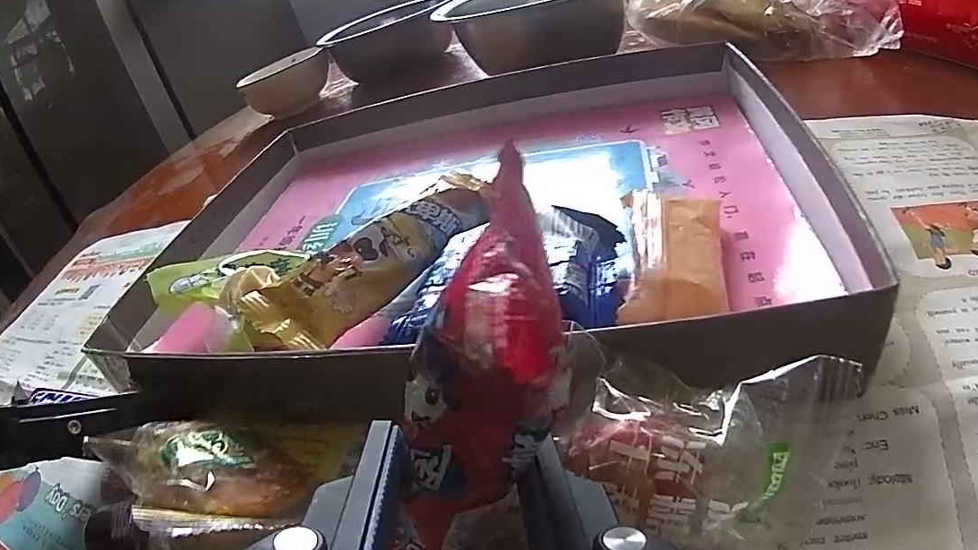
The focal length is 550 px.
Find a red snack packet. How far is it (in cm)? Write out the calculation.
Position in the image: (485, 393)
Endpoints: (416, 345), (560, 408)
Size in the image = sqrt((560 - 416)**2 + (408 - 345)**2) = 157 px
Real size ~ 2.8 cm
Distance = focal length * real size / size in the image = 550 * 2.8 / 157 = 9.8 cm
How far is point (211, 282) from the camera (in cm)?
21.7
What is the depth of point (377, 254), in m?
0.192
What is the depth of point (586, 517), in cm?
8.7
